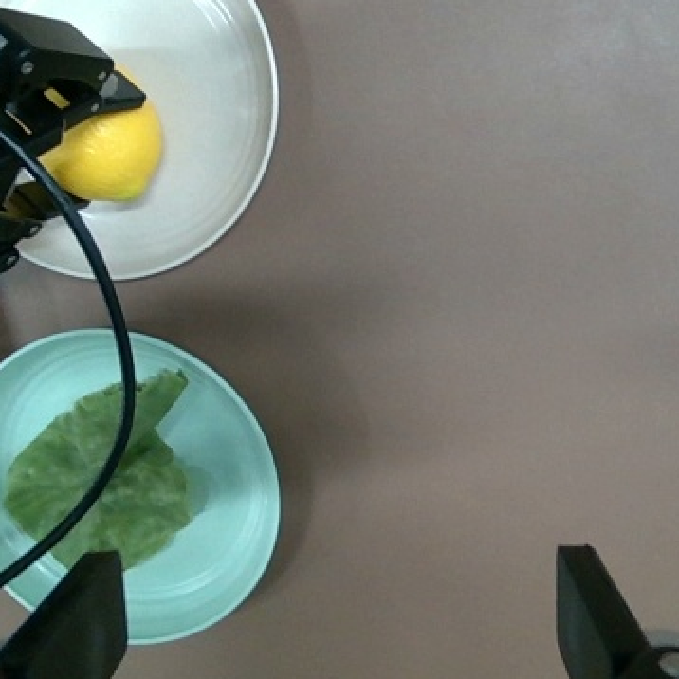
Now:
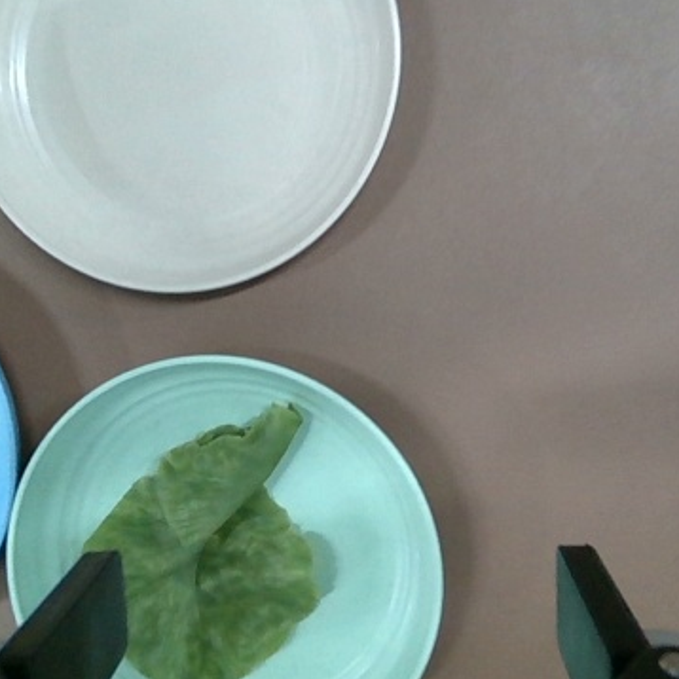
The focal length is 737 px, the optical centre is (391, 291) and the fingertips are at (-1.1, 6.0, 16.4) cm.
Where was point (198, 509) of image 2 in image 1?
[102, 442]
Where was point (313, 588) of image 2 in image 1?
[187, 509]
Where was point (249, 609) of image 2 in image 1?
[138, 519]
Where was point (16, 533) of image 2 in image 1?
out of view
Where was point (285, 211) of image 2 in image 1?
[186, 221]
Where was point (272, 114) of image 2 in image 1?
[178, 141]
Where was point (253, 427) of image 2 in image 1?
[148, 385]
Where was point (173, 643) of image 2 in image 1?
[79, 538]
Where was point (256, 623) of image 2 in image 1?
[144, 529]
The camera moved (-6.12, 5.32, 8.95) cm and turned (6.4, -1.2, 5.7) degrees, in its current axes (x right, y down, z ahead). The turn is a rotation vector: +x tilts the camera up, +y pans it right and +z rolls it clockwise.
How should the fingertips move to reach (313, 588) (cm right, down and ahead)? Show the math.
In image 1: (187, 509)
Lens distortion: small
With the camera's turn undone = (187, 509) rotated by (-6.4, 1.2, -5.7) degrees = (223, 620)
Disparity in x = 223 − 313 = -90 px
Pixels from centre = 223 − 391 = -168 px
Depth = (focal length × move right − pixels from centre × move ahead) ÷ disparity = (737 × (-6.12) − (-168) × 8.95) ÷ (-90) = (-4510.44 − (-1503.6)) ÷ (-90) = -3006.84 ÷ (-90) = 33.4 cm
Right of the camera ≈ -3.6 cm
Down from the camera ≈ 13.6 cm
Offset = (right, down, depth) − fingertips = (-3.6, 13.6, 33.4) − (-1.1, 6.0, 16.4) = (-2.5, 7.6, 17.0) cm
Would the fingertips close on that exact spot? no
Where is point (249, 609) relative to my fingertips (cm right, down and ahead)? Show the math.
In image 1: (138, 519)
Lens distortion: small
With the camera's turn undone = (138, 519) rotated by (-6.4, 1.2, -5.7) degrees = (173, 635)
Disparity in x = 173 − 249 = -76 px
Pixels from centre = 173 − 391 = -218 px
Depth = (focal length × move right − pixels from centre × move ahead) ÷ disparity = (737 × (-6.12) − (-218) × 8.95) ÷ (-76) = (-4510.44 − (-1951.1)) ÷ (-76) = -2559.34 ÷ (-76) = 33.7 cm
Right of the camera ≈ -6.6 cm
Down from the camera ≈ 14.7 cm
Offset = (right, down, depth) − fingertips = (-6.6, 14.7, 33.7) − (-1.1, 6.0, 16.4) = (-5.5, 8.7, 17.3) cm
Would the fingertips close on that exact spot? no
